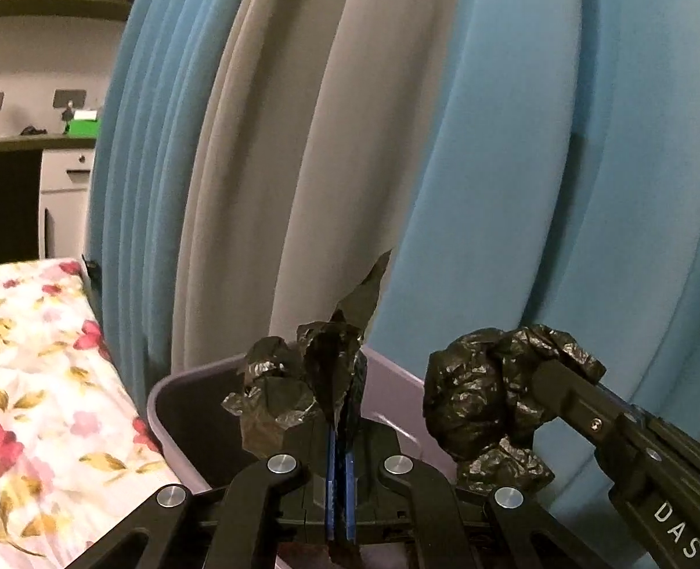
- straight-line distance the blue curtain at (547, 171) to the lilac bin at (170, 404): 33 cm
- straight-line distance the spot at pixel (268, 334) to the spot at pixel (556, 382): 36 cm
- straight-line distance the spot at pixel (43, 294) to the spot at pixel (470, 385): 47 cm
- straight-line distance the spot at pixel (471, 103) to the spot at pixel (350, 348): 26 cm
